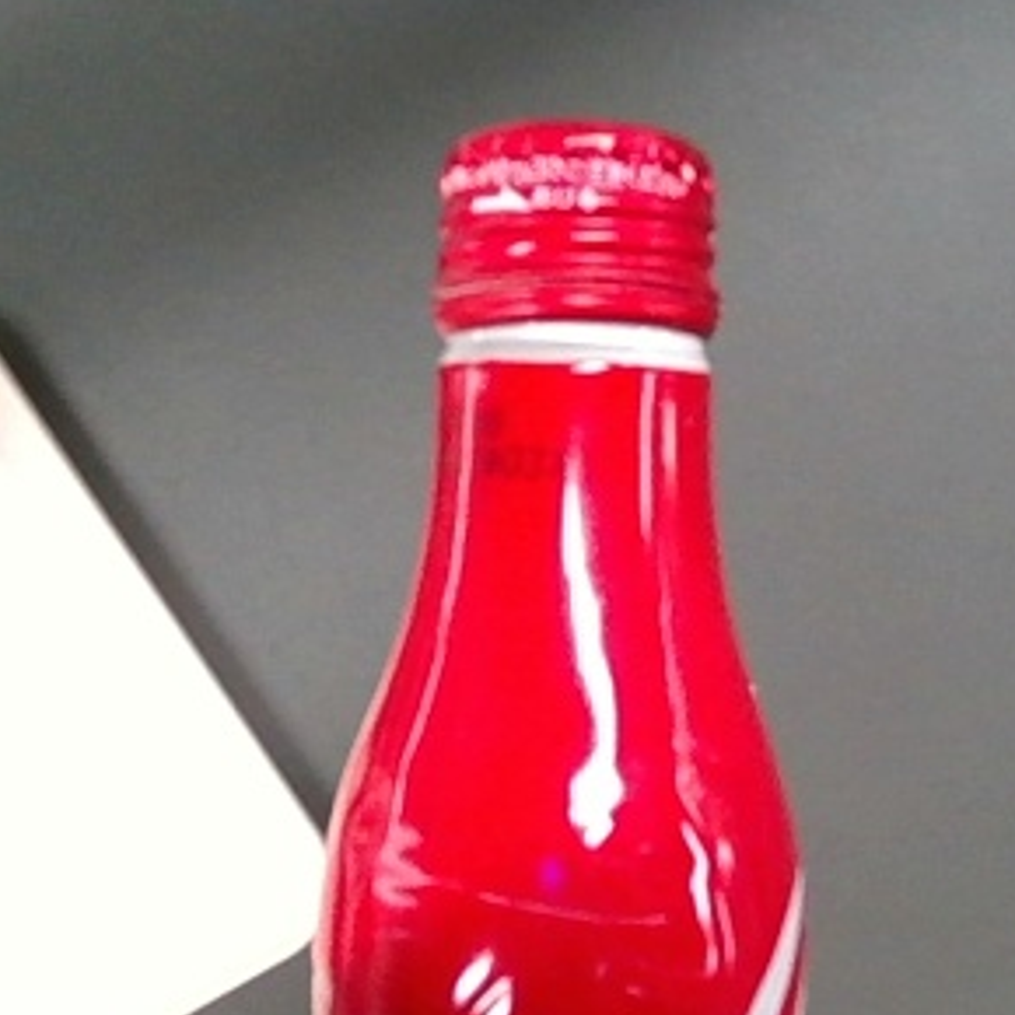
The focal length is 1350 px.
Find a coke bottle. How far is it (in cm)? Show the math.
Position in the image: (561, 967)
Opposite edges: (337, 808), (785, 808)
Span in pixels = 785 - 337 = 448 px
Physical span ~ 4.3 cm
Depth = focal length * physical span / span in pixels = 1350 * 4.3 / 448 = 13.0 cm
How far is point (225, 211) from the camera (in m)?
0.45
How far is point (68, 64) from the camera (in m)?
0.44
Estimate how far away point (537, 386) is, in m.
0.12
